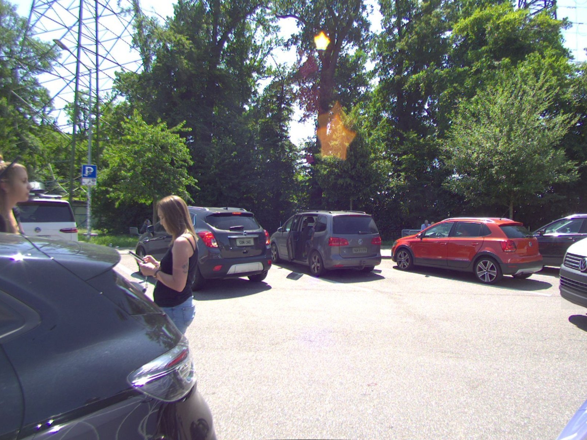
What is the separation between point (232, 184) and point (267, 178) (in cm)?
264

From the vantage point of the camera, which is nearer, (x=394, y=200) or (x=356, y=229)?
(x=356, y=229)

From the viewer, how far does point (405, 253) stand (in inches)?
414

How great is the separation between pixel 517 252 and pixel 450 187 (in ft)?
40.6

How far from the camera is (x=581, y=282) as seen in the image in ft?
16.7

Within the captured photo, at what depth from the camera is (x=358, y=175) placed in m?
18.1

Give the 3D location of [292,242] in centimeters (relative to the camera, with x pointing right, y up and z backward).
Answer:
(-3, -55, -936)

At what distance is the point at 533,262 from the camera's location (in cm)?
788

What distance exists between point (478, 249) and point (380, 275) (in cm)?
235

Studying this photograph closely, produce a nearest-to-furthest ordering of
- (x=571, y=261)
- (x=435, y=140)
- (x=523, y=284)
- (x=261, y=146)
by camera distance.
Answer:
(x=571, y=261) < (x=523, y=284) < (x=435, y=140) < (x=261, y=146)

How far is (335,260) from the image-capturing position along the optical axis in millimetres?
8653

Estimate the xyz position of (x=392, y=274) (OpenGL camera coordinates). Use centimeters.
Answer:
(258, -134, -934)

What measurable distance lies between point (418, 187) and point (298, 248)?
17.0 metres

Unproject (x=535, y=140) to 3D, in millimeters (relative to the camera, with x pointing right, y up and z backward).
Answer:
(10397, 3274, -15134)

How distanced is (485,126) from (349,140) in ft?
21.6

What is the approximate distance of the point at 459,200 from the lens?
77.9ft

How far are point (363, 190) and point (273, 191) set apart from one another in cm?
1307

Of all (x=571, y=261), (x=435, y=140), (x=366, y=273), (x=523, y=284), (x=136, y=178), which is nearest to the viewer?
(x=571, y=261)

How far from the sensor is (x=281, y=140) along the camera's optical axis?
27.6 m

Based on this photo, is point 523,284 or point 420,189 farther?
point 420,189

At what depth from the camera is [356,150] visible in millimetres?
18327

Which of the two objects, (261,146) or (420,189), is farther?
(261,146)

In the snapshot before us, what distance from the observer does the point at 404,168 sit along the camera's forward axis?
24893mm
